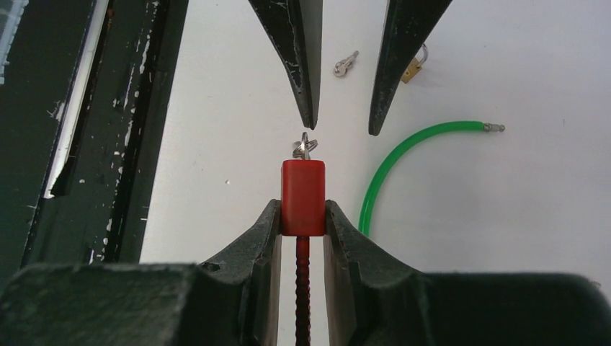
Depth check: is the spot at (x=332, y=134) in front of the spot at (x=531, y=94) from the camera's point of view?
Yes
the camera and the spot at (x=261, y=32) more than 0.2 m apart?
Yes
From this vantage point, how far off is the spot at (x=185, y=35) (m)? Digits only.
0.346
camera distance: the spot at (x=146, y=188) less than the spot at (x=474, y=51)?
Yes
